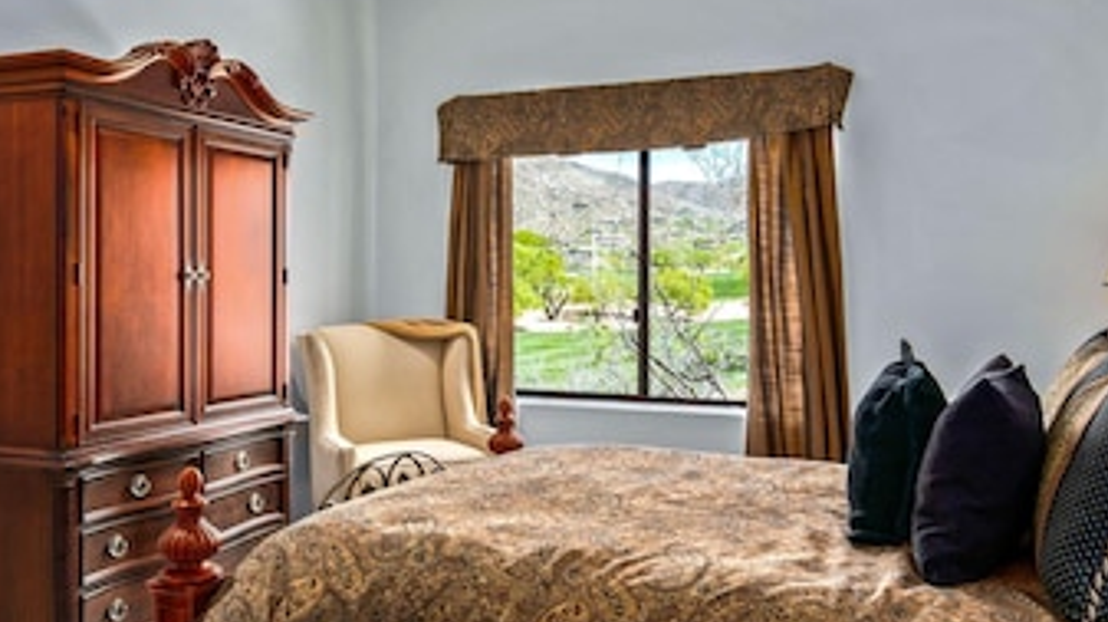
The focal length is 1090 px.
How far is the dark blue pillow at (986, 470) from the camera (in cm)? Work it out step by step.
Opposite edges: (1001, 355), (958, 586)
True size ≈ 39.1 cm
Apparent size = √((1001 - 958)² + (586 - 355)²) = 235 px
Distance = focal length × true size / apparent size = 1090 × 39.1 / 235 = 181.4 cm
